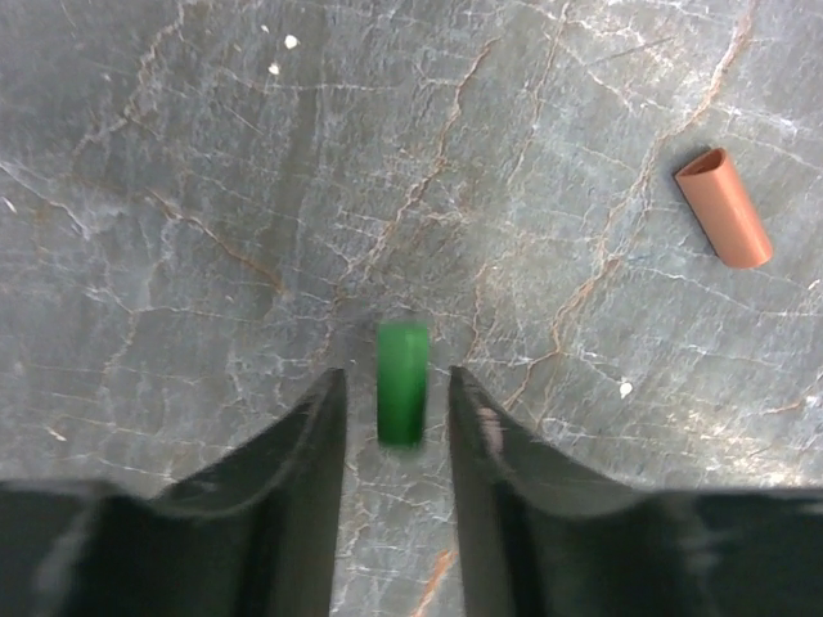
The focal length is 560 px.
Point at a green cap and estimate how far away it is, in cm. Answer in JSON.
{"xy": [401, 337], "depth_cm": 14.4}
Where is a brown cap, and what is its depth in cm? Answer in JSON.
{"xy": [707, 180], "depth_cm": 13.3}
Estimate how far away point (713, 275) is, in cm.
15.3
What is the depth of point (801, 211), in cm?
14.6
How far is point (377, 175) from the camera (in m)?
0.14
